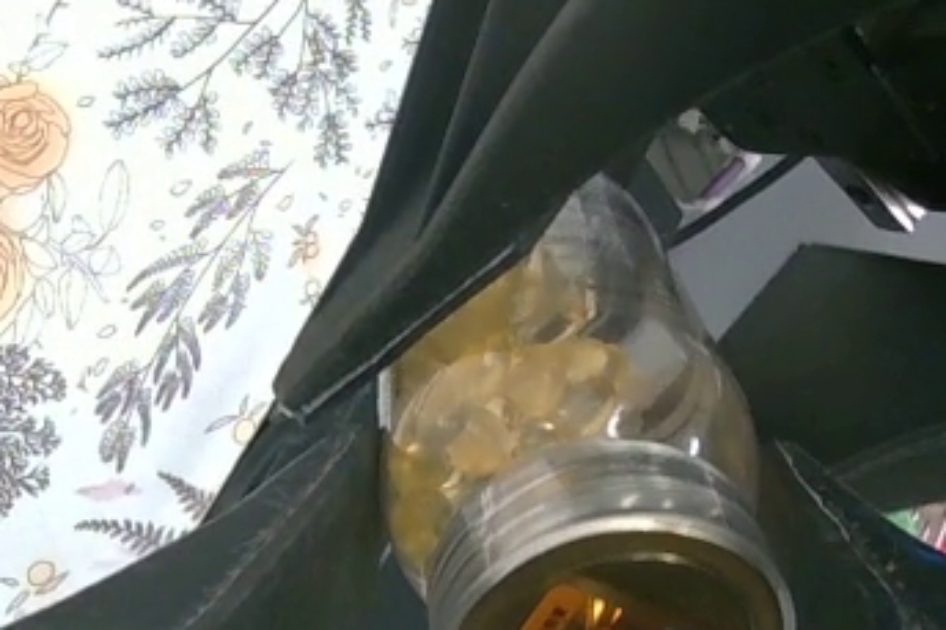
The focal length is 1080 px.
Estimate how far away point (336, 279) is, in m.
0.16
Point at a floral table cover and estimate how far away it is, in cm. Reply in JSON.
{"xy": [34, 240], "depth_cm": 29.3}
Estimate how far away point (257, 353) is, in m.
0.35
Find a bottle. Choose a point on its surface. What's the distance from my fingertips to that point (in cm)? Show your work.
Where the fingertips would meet: at (568, 462), depth: about 14.9 cm
Bottle: at (573, 447), depth: about 12.1 cm
Ahead = object depth - fingertip depth = 12.1 - 14.9 = -2.8 cm
Right of the fingertips: about 0.1 cm
Down from the fingertips: about -0.5 cm
Total distance = sqrt(ahead^2 + right^2 + down^2) = sqrt((-2.8)^2 + 0.1^2 + (-0.5)^2) = 2.8 cm
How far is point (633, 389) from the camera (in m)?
0.13
